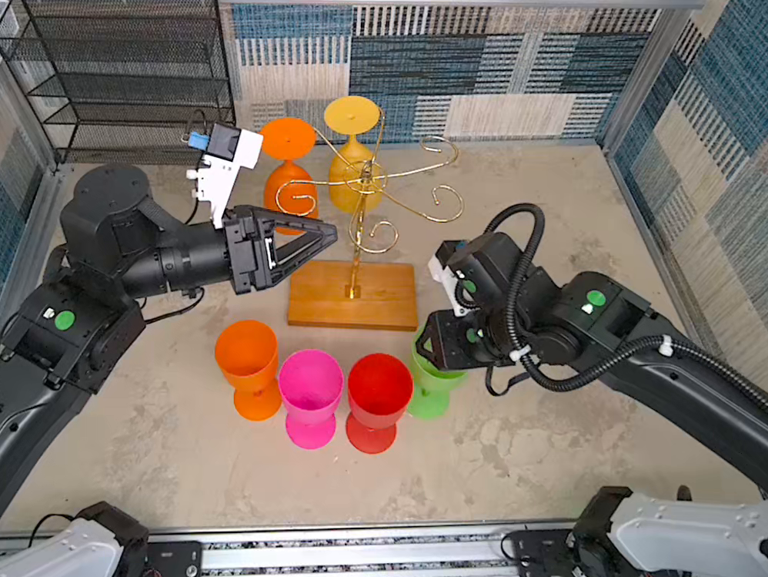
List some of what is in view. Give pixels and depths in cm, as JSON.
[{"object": "pink plastic wine glass", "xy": [312, 381], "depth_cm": 81.6}, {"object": "red plastic wine glass", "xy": [380, 385], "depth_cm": 78.0}, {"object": "black mesh shelf rack", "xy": [82, 56], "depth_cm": 107.7}]
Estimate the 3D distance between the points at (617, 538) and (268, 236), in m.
0.512
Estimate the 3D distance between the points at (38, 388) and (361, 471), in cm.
54.6
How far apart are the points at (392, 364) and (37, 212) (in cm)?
81.7
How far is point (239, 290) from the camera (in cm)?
49.3
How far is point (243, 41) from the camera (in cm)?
108.4
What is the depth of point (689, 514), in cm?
57.2
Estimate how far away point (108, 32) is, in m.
1.047
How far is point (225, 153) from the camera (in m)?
0.513
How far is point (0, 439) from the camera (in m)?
0.413
